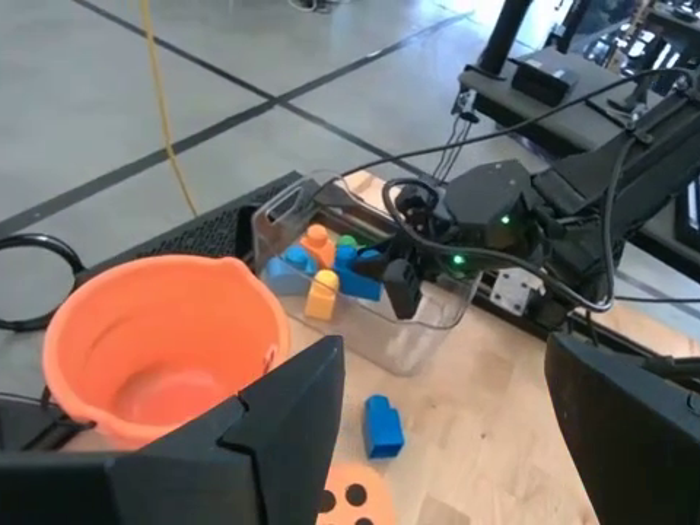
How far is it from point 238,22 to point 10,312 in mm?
2700

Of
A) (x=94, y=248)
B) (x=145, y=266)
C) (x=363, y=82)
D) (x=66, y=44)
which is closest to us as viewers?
(x=145, y=266)

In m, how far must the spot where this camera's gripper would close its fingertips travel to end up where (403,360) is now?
0.431

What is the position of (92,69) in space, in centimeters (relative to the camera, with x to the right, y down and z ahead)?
(-128.9, -97.5, 251.9)

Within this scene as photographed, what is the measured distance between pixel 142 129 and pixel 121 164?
0.962 feet

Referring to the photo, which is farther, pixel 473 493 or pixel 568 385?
pixel 473 493

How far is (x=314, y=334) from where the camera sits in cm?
56.4

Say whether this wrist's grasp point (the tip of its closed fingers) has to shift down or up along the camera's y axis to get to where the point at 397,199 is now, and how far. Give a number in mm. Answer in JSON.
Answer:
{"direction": "up", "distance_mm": 86}

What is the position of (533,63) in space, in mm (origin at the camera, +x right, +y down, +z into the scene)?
(363, -395, 903)

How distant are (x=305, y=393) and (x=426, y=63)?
158.76 inches

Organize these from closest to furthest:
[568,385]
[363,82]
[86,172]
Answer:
[568,385]
[86,172]
[363,82]

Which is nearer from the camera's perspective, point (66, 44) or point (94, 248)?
point (94, 248)

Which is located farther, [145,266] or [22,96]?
[22,96]

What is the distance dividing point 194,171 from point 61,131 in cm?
55.6

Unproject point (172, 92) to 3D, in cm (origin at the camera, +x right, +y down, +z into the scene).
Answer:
(-90.3, -87.3, 253.1)

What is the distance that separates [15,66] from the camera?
2.365 metres

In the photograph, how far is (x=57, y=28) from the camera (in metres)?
2.729

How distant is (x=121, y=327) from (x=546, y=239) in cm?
40.1

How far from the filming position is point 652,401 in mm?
66

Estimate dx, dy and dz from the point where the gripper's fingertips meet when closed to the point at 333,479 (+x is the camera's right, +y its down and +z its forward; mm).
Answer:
(-34, 148, 258)

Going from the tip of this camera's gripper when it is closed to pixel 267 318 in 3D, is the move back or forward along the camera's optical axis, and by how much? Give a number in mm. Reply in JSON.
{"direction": "forward", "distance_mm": 306}

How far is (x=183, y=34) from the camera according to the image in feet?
10.034

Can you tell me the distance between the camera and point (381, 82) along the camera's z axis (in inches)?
128.35

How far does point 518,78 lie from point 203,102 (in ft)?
6.551

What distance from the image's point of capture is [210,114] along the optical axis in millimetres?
2468

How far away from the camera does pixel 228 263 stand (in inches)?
16.73

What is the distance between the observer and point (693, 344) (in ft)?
2.245
